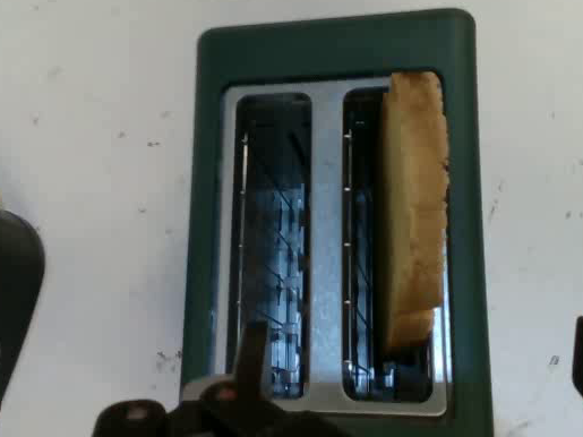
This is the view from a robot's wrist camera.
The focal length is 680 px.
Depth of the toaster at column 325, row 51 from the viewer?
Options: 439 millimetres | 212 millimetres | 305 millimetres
305 millimetres
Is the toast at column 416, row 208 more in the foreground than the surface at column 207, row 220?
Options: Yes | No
Yes
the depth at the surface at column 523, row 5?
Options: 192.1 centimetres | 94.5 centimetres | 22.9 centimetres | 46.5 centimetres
46.5 centimetres
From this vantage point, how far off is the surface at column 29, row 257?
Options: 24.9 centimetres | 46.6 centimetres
46.6 centimetres
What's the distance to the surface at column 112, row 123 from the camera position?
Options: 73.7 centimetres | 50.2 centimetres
50.2 centimetres
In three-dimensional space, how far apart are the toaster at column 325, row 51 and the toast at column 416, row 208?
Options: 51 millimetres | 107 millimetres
107 millimetres
